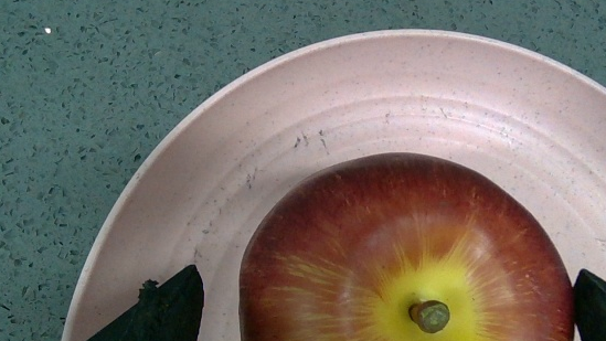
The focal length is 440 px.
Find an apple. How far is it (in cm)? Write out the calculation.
Position in the image: (406, 294)
Endpoints: (240, 307), (572, 307)
Size in the image = 572 - 240 = 332 px
Physical size ≈ 6.9 cm
Depth = focal length · physical size / size in the image = 440 · 6.9 / 332 = 9.1 cm
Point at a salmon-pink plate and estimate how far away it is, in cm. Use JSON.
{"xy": [486, 104], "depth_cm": 16.9}
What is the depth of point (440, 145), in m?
0.17
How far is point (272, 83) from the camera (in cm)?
14.8
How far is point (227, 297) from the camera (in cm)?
14.4
